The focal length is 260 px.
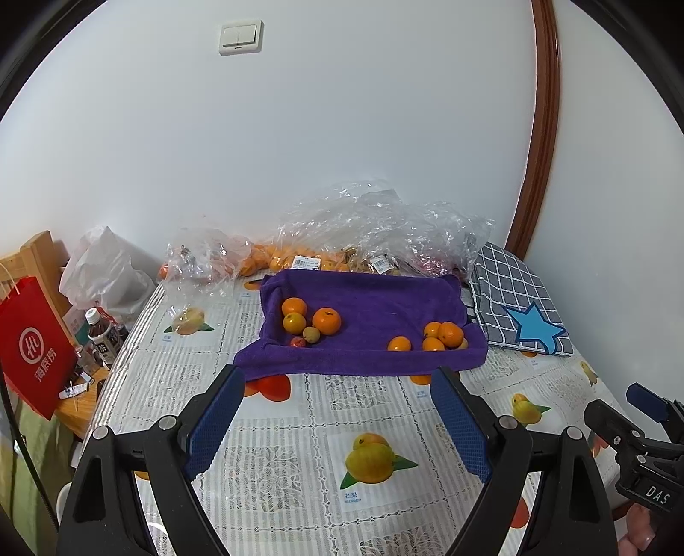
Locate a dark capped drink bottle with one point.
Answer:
[100,337]

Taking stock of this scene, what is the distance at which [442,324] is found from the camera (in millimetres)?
372

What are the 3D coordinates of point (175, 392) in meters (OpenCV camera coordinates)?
(-0.208, 0.124, 0.275)

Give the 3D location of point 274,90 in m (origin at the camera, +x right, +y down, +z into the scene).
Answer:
(-0.133, -0.430, 0.412)

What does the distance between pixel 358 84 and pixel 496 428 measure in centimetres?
61.6

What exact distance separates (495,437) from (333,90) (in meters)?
0.61

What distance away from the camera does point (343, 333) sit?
0.40m

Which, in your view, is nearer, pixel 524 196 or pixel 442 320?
pixel 442 320

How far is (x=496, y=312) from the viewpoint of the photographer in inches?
17.99

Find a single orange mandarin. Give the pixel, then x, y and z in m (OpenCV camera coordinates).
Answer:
(399, 343), at (0.087, 0.066, 0.357)

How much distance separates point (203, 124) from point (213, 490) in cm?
63.5

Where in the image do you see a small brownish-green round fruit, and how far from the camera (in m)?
[310,334], 0.369 m

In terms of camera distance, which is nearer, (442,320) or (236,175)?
(442,320)

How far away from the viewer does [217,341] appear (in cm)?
36.2

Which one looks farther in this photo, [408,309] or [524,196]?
[524,196]

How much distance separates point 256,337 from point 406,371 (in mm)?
224

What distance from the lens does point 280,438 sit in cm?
25.3

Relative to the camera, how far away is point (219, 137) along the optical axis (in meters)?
0.45

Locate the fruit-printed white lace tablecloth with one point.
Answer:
(299, 427)

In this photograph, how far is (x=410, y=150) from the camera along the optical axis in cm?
53.0

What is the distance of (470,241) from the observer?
49.9 centimetres
